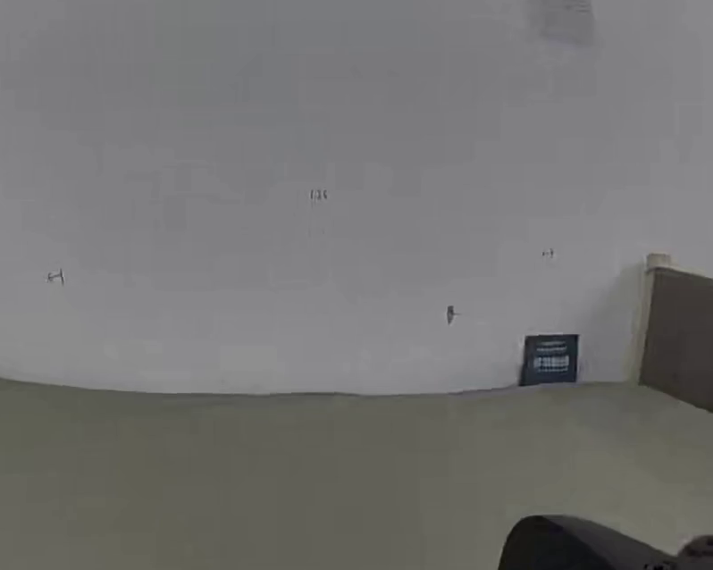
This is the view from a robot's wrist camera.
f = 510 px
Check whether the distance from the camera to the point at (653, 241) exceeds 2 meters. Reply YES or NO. NO
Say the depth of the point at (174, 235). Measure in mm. roughly 1103 millimeters
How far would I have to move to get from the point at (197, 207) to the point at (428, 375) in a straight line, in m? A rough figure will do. roughly 0.69 meters
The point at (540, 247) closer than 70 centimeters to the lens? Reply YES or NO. NO
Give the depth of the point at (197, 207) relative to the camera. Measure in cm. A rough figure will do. roughly 110 centimeters
